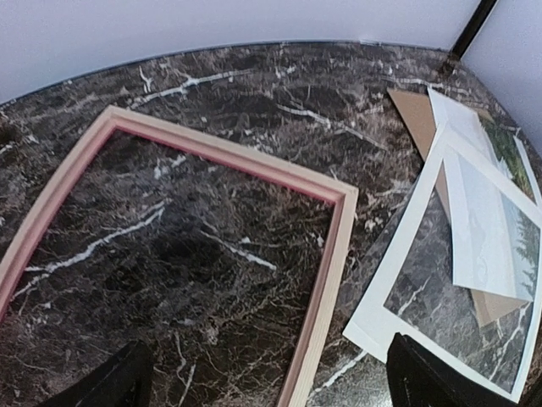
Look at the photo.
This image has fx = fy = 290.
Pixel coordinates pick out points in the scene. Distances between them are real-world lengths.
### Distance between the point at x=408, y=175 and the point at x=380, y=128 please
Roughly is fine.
9 cm.

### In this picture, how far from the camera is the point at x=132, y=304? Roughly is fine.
24 cm.

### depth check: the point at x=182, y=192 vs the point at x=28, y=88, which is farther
The point at x=28, y=88.

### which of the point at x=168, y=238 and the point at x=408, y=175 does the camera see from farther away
The point at x=408, y=175.

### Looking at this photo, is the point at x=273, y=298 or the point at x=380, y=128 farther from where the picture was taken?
The point at x=380, y=128.

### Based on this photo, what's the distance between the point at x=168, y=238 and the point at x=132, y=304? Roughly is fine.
8 cm.

